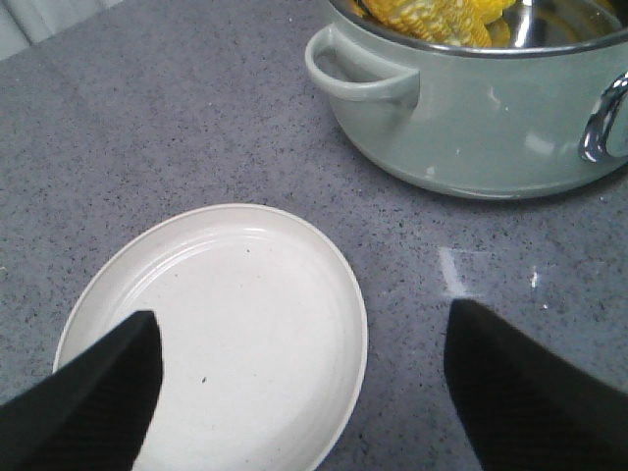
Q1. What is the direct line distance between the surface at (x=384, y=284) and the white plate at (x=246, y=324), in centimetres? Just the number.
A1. 9.5

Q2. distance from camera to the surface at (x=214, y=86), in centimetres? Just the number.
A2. 48.0

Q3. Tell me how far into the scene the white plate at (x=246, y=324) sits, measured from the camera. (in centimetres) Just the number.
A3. 31.8

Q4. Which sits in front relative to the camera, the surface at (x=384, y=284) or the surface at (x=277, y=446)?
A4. surface at (x=277, y=446)

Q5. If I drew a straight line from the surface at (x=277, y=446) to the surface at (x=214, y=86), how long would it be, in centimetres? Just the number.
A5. 33.8

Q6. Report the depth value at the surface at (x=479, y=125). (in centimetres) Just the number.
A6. 27.2

